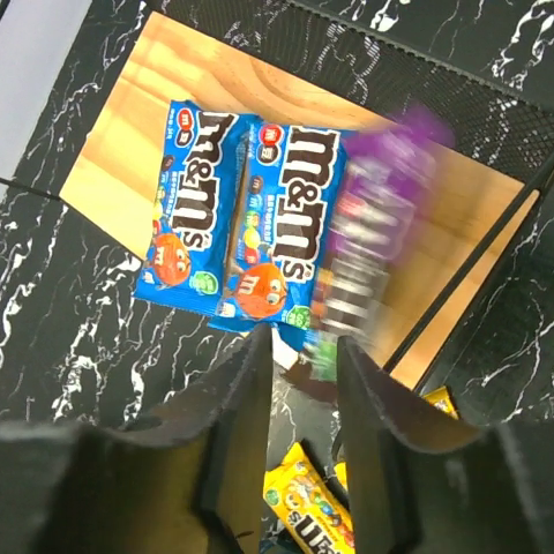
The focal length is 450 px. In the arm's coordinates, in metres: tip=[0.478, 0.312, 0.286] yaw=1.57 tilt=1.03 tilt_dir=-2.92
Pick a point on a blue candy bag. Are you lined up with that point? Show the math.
Blue candy bag: pixel (180, 276)
Going straight down, the gripper lands at: (410, 335)
Error right in the image ≈ -0.109 m
Error up in the image ≈ 0.037 m
Image right, in the arm's axes = (cos(yaw), sin(yaw)) = (cos(1.57), sin(1.57)) = (0.001, 1.000)
Image up, in the arm's axes = (-sin(yaw), cos(yaw)) = (-1.000, 0.001)
Move = error right · image right + error up · image up = -0.109 · (0.001, 1.000) + 0.037 · (-1.000, 0.001) = (-0.037, -0.109) m
Goal = tip + move = (0.478, 0.312) + (-0.037, -0.109) = (0.441, 0.203) m
Distance to move = √((-0.037)² + (-0.109)²) = 0.115 m
Lined up (within 0.02 m)? 0.115 ≥ 0.02, so no
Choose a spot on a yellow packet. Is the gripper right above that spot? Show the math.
Yellow packet: pixel (296, 493)
Going straight down, the gripper lands at: (410, 335)
Error right in the image ≈ -0.104 m
Error up in the image ≈ -0.141 m
Image right, in the arm's axes = (cos(yaw), sin(yaw)) = (cos(1.57), sin(1.57)) = (0.001, 1.000)
Image up, in the arm's axes = (-sin(yaw), cos(yaw)) = (-1.000, 0.001)
Move = error right · image right + error up · image up = -0.104 · (0.001, 1.000) + (-0.141) · (-1.000, 0.001) = (0.141, -0.104) m
Goal = tip + move = (0.478, 0.312) + (0.141, -0.104) = (0.619, 0.208) m
Distance to move = √(0.141² + (-0.104)²) = 0.175 m
Lined up (within 0.02 m)? 0.175 ≥ 0.02, so no
